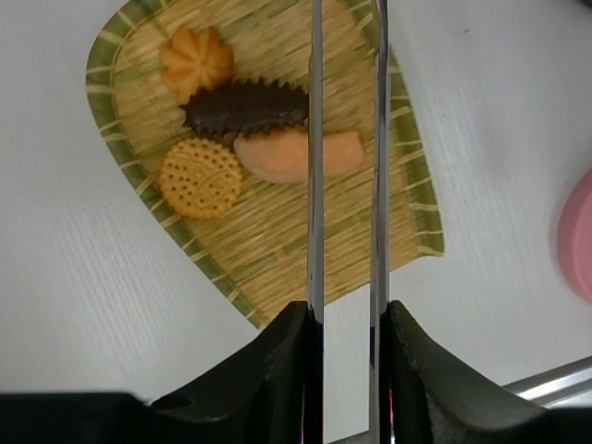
Camera-to-orange flower range?
It's roughly 10.6 inches from the lens.

How wide must the gripper open to fit around the round cookie?
Around 1.9 inches across.

depth of the yellow woven tray
Maybe 11.9 inches.

